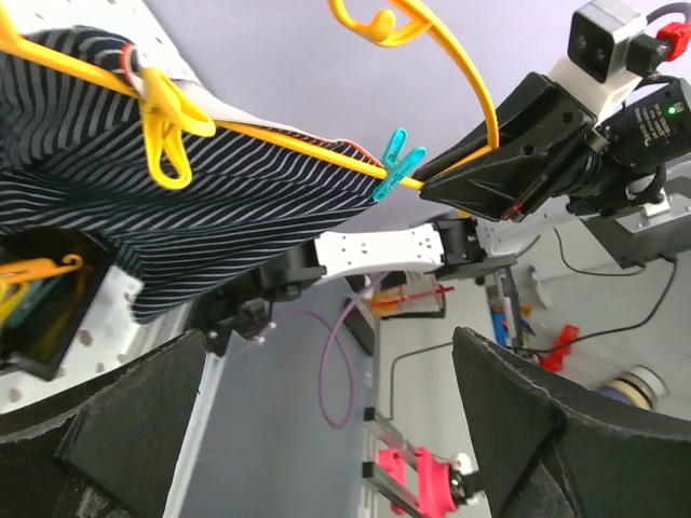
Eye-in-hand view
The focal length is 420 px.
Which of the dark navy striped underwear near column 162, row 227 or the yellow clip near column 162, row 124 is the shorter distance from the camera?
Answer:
yellow clip
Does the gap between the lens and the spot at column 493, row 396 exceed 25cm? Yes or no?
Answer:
No
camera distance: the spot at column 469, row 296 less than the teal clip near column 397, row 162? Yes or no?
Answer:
No
